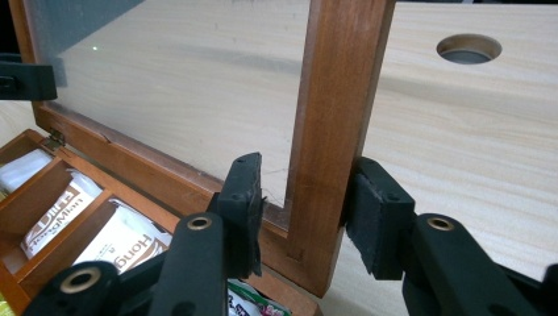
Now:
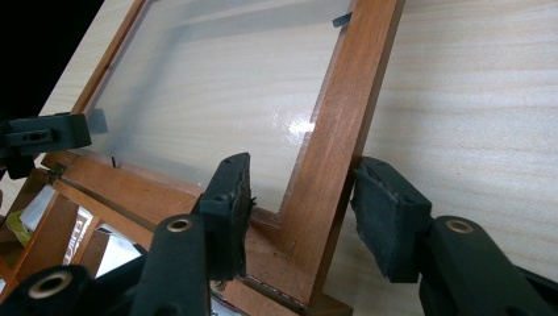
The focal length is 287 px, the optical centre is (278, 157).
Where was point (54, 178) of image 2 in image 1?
[56, 144]
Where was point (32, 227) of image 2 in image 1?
[10, 184]
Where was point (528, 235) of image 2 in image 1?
hidden
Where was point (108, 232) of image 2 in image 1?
[117, 207]
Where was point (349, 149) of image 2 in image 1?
moved
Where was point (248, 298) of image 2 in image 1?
[265, 283]
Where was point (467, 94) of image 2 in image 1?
[436, 183]
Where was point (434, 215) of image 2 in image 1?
hidden
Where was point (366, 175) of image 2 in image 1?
on the gripper
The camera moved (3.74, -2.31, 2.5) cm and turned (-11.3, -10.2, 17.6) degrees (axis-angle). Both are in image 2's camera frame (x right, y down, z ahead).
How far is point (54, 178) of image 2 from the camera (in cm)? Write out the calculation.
In image 1: (56, 144)
Lens distortion: small
Without the rotation = (56, 144) rotated by (11.3, 10.2, -17.6) degrees = (124, 146)
Shift in x = 124 - 54 = 70 px
Pixels from centre = 124 - 278 = -154 px
Depth = (focal length * move right - pixels from centre * move ahead) / shift = (287 * 3.74 - (-154) * 2.5) / 70 = (1073.38 - (-385)) / 70 = 1458.38 / 70 = 20.8 cm
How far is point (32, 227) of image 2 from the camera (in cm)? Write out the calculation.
In image 1: (10, 184)
Lens distortion: small
Without the rotation = (10, 184) rotated by (11.3, 10.2, -17.6) degrees = (106, 189)
Shift in x = 106 - 32 = 74 px
Pixels from centre = 106 - 278 = -172 px
Depth = (focal length * move right - pixels from centre * move ahead) / shift = (287 * 3.74 - (-172) * 2.5) / 74 = (1073.38 - (-430)) / 74 = 1503.38 / 74 = 20.3 cm
